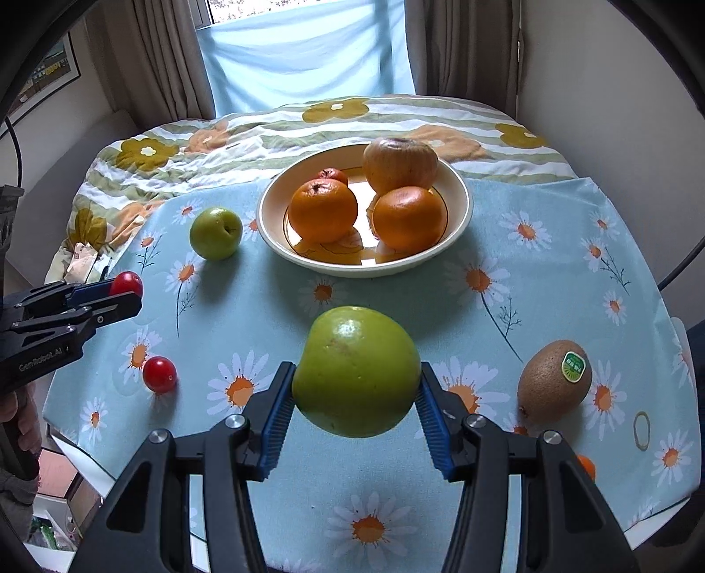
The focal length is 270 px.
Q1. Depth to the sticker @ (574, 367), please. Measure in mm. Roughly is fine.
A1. Around 125 millimetres.

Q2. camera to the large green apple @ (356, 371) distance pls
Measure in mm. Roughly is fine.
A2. Around 86 millimetres.

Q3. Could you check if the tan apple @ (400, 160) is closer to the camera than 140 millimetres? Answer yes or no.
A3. no

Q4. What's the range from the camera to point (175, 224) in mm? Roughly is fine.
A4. Depth: 308 millimetres.

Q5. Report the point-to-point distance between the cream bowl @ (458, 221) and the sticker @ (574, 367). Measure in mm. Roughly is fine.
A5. They're about 148 millimetres apart.

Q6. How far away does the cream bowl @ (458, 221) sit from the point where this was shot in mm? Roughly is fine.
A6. Estimated at 210 millimetres.

